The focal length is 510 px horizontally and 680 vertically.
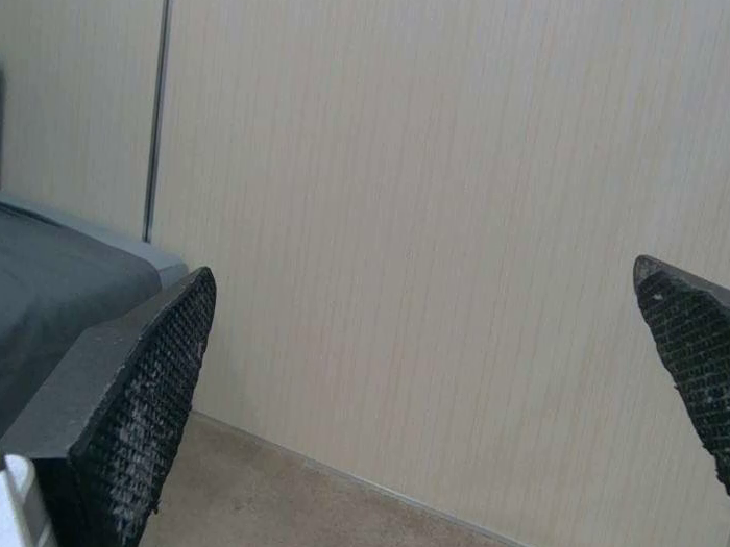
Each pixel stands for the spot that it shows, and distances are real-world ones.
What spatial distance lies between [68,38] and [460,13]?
911mm

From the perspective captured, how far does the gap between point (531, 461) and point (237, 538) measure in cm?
58.4

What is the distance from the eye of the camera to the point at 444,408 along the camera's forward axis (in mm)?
1070

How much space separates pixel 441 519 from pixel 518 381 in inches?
10.97

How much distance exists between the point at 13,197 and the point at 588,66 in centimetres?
130.0

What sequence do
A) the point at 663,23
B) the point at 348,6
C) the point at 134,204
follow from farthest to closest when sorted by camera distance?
the point at 134,204 > the point at 348,6 > the point at 663,23

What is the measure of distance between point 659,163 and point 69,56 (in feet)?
4.230

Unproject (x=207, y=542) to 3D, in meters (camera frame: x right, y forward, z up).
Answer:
(-0.273, 0.899, -0.352)

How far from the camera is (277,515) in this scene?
99.7cm

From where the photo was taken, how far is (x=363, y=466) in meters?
1.141

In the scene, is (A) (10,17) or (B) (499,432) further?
(A) (10,17)

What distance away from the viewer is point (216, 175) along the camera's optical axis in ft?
3.785

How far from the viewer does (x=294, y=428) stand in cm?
117.7

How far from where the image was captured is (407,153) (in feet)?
3.371

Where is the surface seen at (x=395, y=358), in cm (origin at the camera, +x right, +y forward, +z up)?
(6.9, 108.7, -13.7)

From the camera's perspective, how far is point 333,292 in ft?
3.636

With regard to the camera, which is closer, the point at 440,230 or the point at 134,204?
the point at 440,230

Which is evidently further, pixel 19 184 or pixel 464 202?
pixel 19 184

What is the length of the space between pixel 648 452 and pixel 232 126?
99.1 cm

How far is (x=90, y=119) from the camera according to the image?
4.017 feet

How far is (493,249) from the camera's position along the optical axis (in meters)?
1.001

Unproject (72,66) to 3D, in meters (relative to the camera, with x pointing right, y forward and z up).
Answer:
(-0.686, 1.218, 0.367)

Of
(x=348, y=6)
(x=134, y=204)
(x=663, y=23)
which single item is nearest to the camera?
(x=663, y=23)
